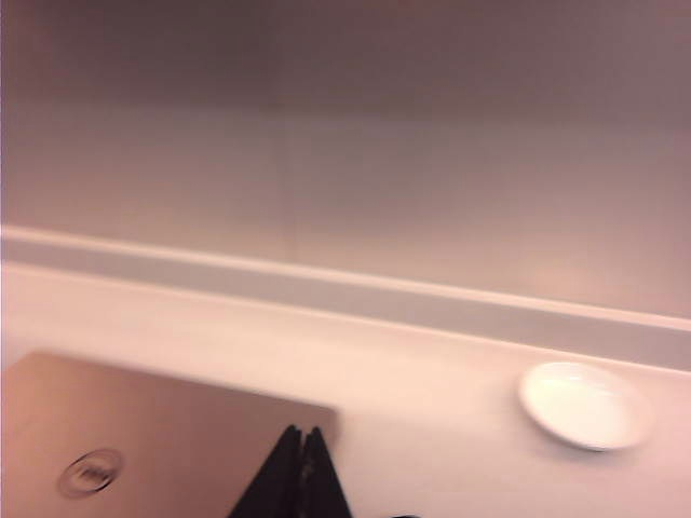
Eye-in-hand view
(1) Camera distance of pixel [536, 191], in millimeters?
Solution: 466 millimeters.
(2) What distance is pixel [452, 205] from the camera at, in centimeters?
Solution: 49.5 centimeters.
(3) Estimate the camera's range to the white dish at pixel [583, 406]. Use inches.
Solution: 17.5 inches.
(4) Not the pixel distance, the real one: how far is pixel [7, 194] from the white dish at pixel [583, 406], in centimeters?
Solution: 73.4 centimeters.
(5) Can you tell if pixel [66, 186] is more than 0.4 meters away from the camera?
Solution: Yes.
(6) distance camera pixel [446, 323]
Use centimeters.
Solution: 54.7 centimeters.
